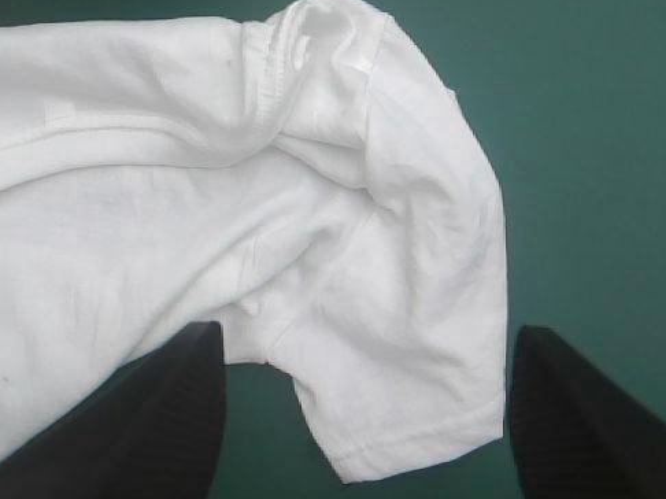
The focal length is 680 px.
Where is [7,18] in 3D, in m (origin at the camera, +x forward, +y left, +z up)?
(0.338, 0.162, 0.115)

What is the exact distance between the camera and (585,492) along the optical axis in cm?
8.9

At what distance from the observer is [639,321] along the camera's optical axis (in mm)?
313

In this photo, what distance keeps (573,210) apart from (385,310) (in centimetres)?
10.0

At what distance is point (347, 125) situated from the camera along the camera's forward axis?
30.3 cm

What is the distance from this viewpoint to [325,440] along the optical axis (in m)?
0.313

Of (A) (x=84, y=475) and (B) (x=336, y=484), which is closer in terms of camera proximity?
(A) (x=84, y=475)

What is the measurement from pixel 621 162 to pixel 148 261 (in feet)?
0.741

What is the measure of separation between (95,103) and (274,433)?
0.180m

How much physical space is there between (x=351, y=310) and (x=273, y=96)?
4.10 inches

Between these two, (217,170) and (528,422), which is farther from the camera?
(217,170)

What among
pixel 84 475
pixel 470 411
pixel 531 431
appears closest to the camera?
pixel 84 475

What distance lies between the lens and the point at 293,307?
1.052ft

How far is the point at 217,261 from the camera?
32.4 cm

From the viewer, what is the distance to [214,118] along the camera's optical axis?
0.301 m

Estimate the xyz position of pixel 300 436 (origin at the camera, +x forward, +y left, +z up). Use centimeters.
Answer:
(32.9, 1.5, -8.8)

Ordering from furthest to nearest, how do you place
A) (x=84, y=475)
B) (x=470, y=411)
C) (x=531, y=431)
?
1. (x=470, y=411)
2. (x=531, y=431)
3. (x=84, y=475)

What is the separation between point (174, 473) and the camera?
99 mm

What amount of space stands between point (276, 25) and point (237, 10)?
0.045m

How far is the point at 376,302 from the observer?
0.313 m

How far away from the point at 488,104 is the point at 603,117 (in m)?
0.054

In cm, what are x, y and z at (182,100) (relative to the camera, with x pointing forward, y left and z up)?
(29.9, 6.6, 6.6)

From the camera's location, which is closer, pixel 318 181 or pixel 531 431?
pixel 531 431
